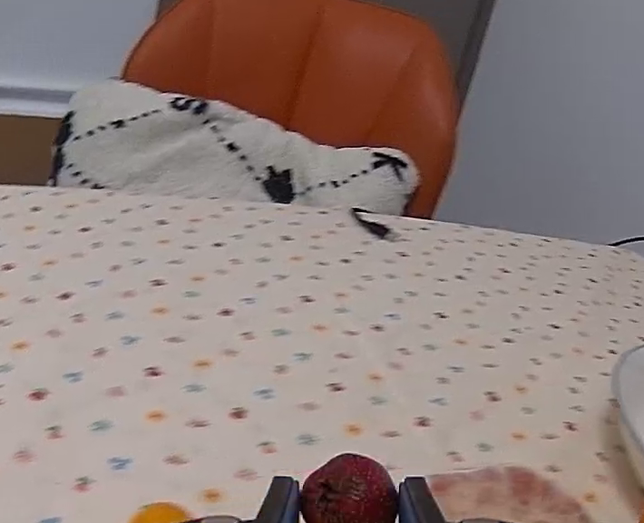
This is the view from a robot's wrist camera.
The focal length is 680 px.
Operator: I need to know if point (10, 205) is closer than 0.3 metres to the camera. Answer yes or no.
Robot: no
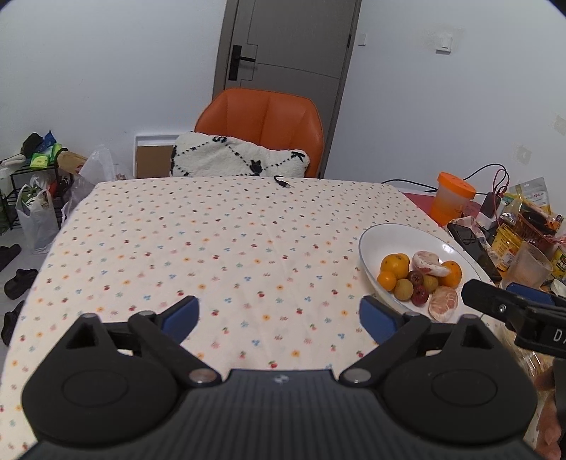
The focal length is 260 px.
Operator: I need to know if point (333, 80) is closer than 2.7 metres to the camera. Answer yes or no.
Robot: yes
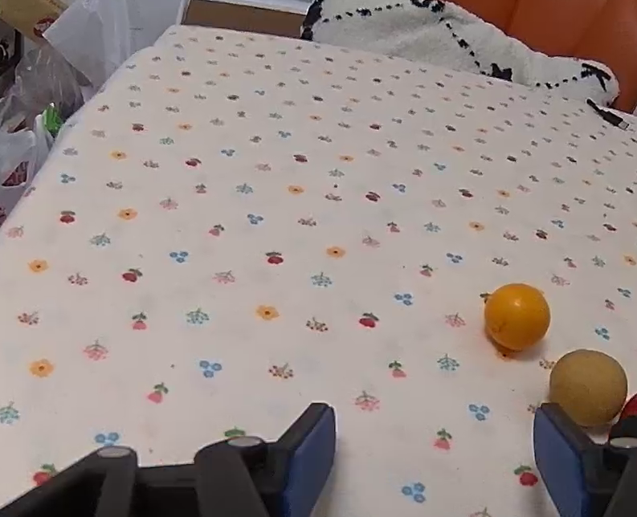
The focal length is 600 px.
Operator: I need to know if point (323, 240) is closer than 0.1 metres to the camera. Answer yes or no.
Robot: no
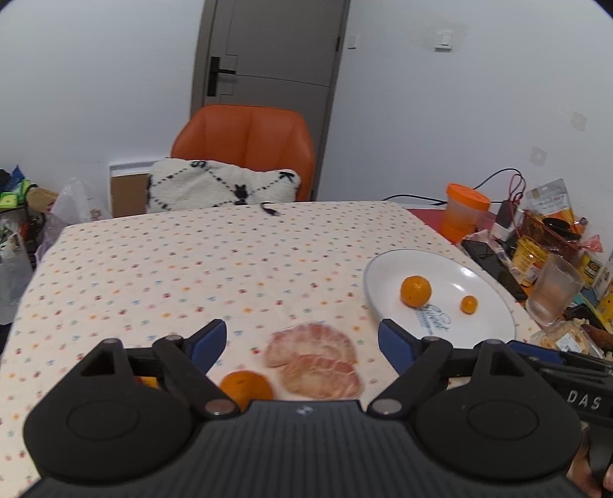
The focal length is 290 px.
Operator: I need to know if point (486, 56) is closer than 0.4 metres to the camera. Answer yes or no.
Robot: no
